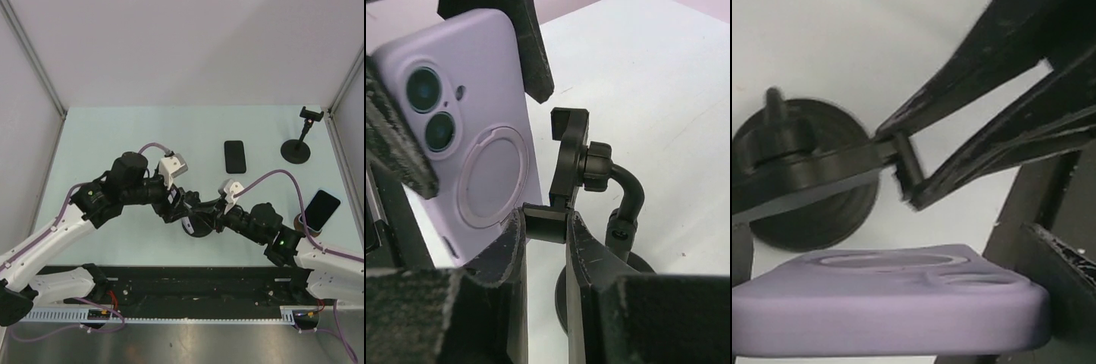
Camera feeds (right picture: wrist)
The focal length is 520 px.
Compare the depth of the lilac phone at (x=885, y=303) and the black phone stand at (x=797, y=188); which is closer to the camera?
lilac phone
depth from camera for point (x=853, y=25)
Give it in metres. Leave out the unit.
0.414
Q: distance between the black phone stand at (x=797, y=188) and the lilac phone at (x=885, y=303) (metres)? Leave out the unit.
0.079
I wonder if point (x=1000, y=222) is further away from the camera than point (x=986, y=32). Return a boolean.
True
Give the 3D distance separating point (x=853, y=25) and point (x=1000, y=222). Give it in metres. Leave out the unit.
0.197
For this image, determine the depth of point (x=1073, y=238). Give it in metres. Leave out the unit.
0.419
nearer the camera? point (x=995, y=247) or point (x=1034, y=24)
point (x=1034, y=24)
